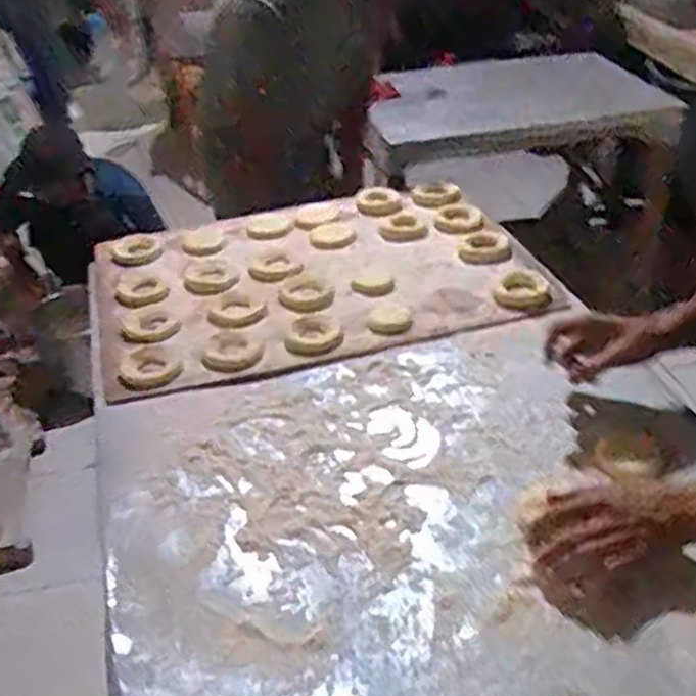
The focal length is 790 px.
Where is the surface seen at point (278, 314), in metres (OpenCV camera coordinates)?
(-0.093, -0.045, 1.068)

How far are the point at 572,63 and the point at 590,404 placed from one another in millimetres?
1826

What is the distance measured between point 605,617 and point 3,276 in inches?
83.43

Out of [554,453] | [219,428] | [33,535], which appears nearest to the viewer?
[554,453]

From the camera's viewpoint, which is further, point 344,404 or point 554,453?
point 344,404

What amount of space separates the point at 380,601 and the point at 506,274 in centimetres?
57.4

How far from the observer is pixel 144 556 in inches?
29.30

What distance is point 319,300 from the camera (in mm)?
1088

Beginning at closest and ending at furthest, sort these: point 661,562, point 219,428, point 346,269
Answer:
point 661,562
point 219,428
point 346,269

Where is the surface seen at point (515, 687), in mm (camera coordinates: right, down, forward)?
(131, 265, 610)

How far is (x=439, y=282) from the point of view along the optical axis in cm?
111.3

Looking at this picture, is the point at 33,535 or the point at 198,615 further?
the point at 33,535

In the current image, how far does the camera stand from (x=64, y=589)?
2002mm

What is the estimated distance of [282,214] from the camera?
4.306 ft

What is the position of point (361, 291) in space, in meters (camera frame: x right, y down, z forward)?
(0.019, -0.078, 1.111)

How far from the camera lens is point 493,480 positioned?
2.613ft

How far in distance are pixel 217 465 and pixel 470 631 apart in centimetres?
32.7

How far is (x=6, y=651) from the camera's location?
1.889m

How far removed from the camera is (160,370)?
0.982 metres

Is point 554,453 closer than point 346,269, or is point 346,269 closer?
point 554,453

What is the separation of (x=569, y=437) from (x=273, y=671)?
39.7 cm

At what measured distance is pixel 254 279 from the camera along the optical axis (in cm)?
113.8

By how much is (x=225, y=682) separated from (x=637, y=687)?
323 millimetres
